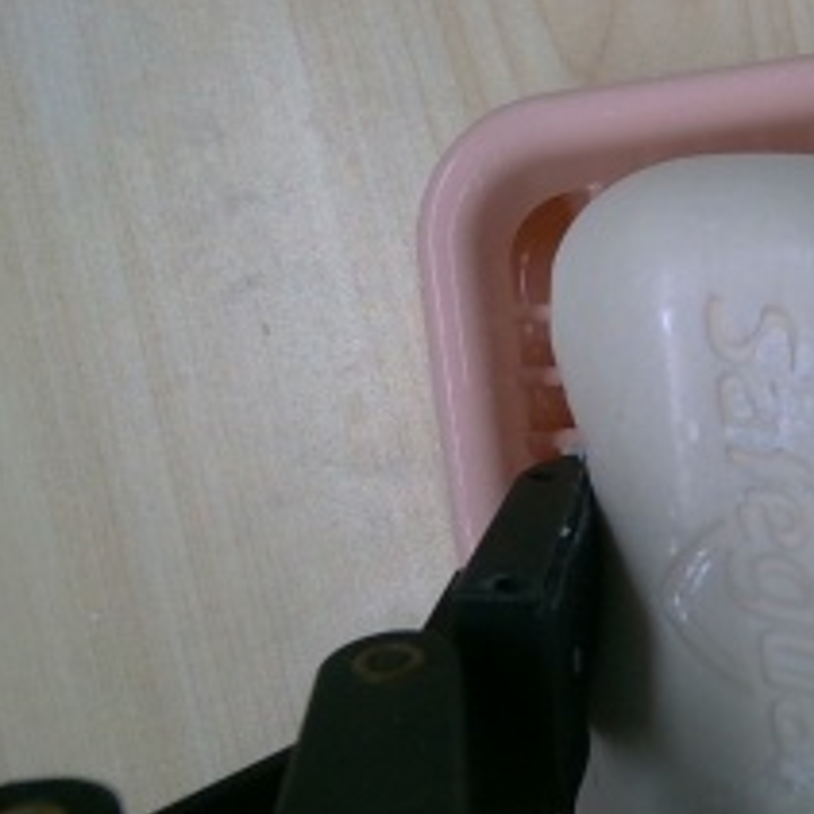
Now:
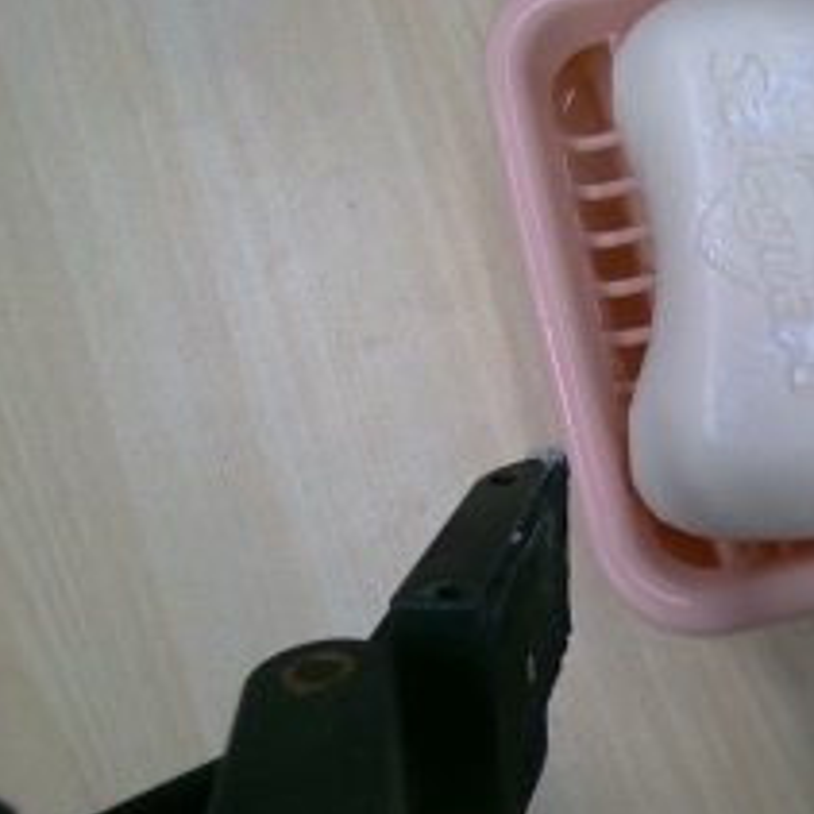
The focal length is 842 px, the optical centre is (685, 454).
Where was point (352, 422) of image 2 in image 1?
[251, 594]
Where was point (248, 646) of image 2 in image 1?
out of view
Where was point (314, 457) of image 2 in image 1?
[203, 631]
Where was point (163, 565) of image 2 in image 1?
[18, 739]
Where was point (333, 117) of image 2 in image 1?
[248, 214]
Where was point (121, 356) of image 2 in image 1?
out of view
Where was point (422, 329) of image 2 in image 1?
[341, 492]
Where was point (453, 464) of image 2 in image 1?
hidden
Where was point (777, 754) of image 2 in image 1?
out of view
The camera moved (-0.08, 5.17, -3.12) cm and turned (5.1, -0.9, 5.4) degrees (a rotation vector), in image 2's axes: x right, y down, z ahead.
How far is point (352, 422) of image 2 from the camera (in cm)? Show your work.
Same point in image 1: (251, 594)
Lens distortion: small
With the camera's turn undone = (251, 594) rotated by (-5.1, 0.9, -5.4) degrees = (277, 711)
Shift in y = 711 - 422 = 289 px
Pixels from centre = 711 - 454 = 257 px
Depth = (focal length · move down - pixels from centre · move ahead) / shift = (842 · 5.17 - 257 · (-3.12)) / 289 = (4353.14 - (-801.84)) / 289 = 5154.98 / 289 = 17.8 cm
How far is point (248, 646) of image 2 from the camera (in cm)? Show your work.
Same point in image 1: out of view, so can't triangulate
Depth ≈ 17.5 cm
